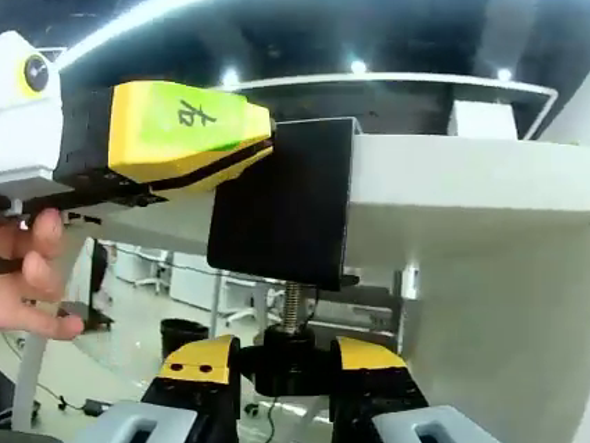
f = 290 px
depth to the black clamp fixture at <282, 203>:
0.092 m
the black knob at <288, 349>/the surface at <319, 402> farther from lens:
The surface at <319, 402>
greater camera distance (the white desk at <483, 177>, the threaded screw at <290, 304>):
The threaded screw
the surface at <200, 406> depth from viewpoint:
0.064 m
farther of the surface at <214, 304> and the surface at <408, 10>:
The surface at <408, 10>
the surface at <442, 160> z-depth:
0.082 m
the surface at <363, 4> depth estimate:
2.014 m
